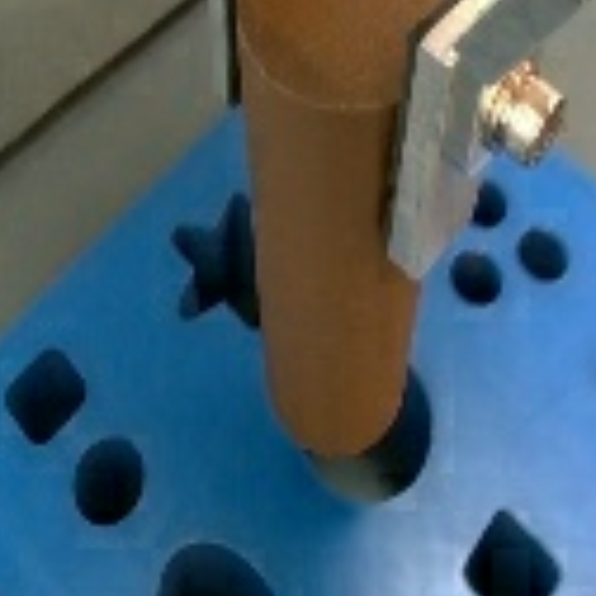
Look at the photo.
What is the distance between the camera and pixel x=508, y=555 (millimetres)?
Maybe 239 mm.

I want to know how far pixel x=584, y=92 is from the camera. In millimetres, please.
Roughly 372 mm.

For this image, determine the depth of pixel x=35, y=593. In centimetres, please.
21.6 cm, roughly.

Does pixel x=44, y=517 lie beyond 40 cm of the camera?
nope

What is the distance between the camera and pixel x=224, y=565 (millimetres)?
Roughly 234 mm.

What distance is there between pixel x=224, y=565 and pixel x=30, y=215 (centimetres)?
Just about 16.8 cm.

